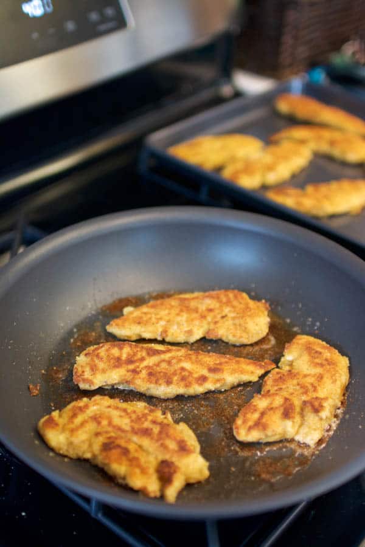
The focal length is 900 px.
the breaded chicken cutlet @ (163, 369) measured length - 14 cm
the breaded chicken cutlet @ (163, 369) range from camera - 63 cm
